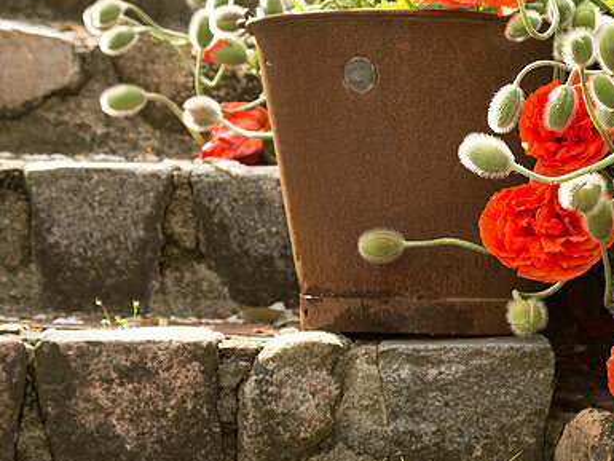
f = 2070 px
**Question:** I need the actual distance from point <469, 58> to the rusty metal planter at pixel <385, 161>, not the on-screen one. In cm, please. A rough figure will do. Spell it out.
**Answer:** twelve centimetres

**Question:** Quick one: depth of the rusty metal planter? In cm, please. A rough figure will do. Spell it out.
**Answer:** one hundred seventy-nine centimetres

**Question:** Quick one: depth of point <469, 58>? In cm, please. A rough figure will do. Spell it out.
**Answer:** one hundred seventy-eight centimetres

